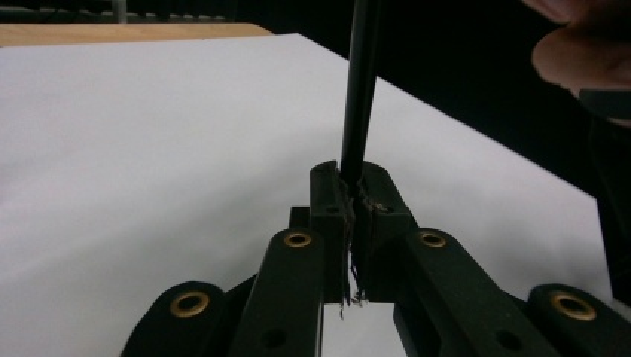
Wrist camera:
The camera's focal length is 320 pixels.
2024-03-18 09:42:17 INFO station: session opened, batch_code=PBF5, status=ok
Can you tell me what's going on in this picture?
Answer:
A black robotic gripper holds a thin dark rod between its worn-looking jaws above a white surface, with part of a hand visible at the upper right.
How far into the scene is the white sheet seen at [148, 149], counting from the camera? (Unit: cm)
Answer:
22.8 centimetres.
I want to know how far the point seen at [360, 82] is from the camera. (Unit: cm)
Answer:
8.3 centimetres.
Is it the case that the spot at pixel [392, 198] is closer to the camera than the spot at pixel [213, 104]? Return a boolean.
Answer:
True
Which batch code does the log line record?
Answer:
The batch code in the log is PBF5.
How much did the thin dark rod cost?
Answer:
The photo can't tell me what the rod cost.
